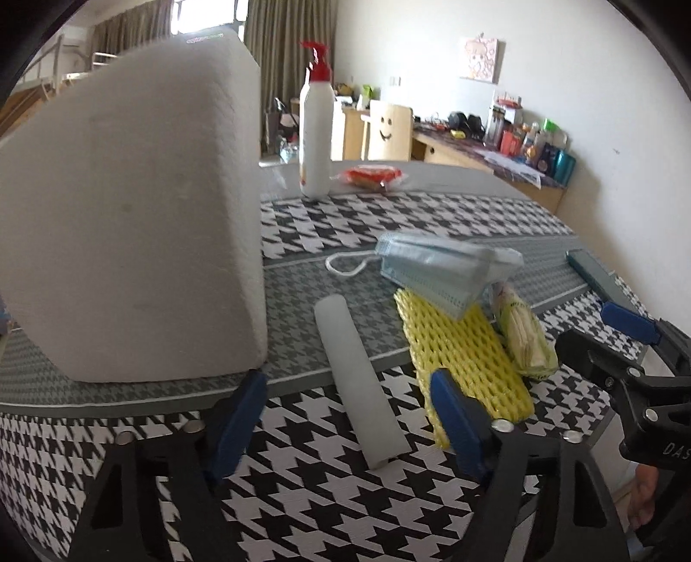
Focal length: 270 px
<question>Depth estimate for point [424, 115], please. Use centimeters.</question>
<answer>145.5 cm</answer>
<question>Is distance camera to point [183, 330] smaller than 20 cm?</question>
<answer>Yes</answer>
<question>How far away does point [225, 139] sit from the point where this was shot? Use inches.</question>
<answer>2.4 in</answer>
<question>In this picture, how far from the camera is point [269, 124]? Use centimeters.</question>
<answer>245.4 cm</answer>
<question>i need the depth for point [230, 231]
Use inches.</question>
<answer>3.2 in</answer>
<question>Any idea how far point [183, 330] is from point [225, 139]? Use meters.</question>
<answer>0.084 m</answer>
